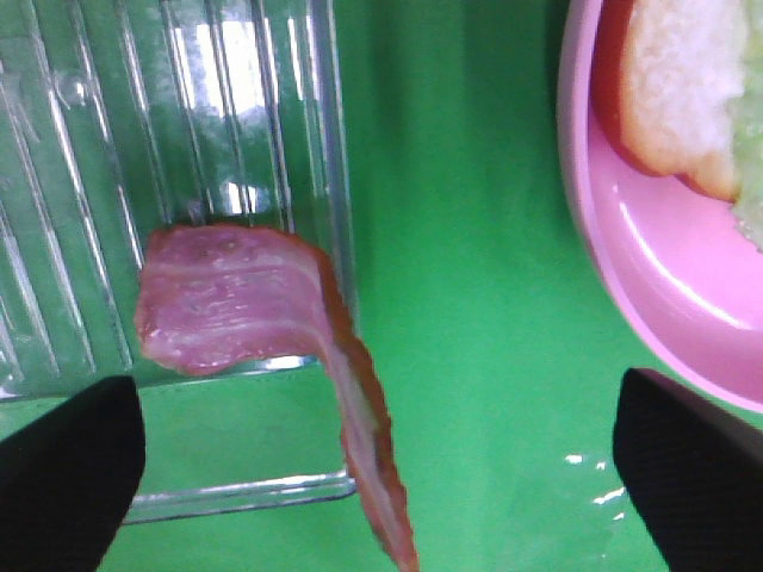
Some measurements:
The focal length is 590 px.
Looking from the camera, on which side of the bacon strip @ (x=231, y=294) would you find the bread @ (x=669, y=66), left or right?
right
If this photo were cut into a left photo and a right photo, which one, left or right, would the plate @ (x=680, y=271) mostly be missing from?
left
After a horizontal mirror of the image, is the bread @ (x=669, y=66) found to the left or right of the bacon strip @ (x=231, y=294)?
left
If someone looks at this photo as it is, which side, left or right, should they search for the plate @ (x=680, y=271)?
right
